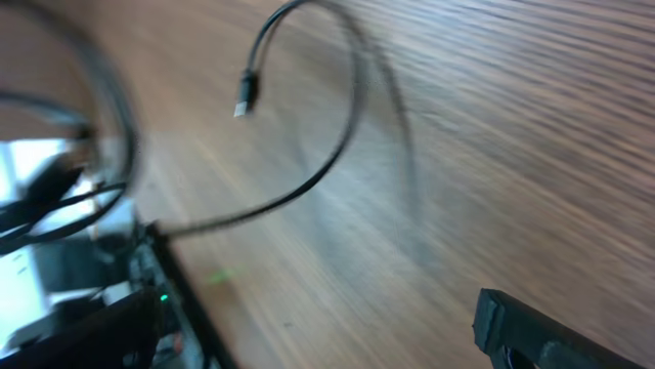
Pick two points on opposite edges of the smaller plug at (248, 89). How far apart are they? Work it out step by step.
True span ≈ 3.4 cm
Edges: (244, 115), (252, 71)
Apparent span = √((252 − 244)² + (115 − 71)²) = 45 px
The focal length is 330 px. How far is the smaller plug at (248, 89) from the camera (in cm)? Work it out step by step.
Distance = focal length × true span ÷ apparent span = 330 × 3.4 ÷ 45 = 24.9 cm
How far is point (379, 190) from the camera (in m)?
0.170
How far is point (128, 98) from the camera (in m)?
0.505
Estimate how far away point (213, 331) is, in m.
0.395
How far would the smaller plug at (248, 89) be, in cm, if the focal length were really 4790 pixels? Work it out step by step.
Distance = focal length × true span ÷ apparent span = 4790 × 3.4 ÷ 45 = 361.9 cm
